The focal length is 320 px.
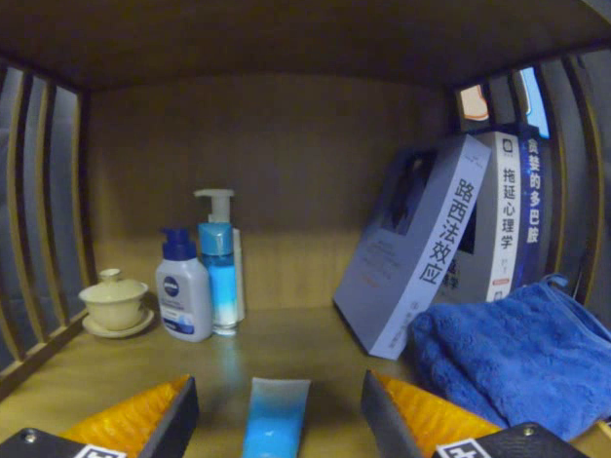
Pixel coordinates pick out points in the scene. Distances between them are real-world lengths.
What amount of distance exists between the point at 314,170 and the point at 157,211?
0.200 metres

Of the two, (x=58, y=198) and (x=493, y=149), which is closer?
(x=493, y=149)

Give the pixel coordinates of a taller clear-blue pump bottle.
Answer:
(219, 262)

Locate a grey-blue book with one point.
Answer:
[415,248]

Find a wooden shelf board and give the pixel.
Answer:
[254, 5]

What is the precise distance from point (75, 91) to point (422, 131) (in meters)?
0.485

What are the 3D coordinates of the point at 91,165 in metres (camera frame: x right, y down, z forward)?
(-0.271, -0.103, 0.337)

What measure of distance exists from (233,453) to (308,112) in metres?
0.399

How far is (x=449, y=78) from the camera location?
400 millimetres

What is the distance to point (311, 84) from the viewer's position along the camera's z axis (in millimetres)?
376

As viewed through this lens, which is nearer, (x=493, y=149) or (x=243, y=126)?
(x=493, y=149)

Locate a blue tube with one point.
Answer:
[274, 429]

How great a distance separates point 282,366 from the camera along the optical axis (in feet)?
0.785

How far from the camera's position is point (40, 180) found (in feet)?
0.941

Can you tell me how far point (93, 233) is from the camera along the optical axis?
13.57 inches

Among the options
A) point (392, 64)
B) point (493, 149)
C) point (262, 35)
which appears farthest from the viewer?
point (392, 64)

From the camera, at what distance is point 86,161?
335mm

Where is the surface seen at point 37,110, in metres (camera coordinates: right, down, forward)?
(-0.333, -0.191, 0.271)

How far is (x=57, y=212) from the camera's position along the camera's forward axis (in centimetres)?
32.7

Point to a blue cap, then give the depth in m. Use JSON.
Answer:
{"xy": [178, 248], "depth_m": 0.292}

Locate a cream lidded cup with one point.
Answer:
(115, 299)

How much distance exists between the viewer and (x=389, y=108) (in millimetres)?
395

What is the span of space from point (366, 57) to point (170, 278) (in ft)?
1.312
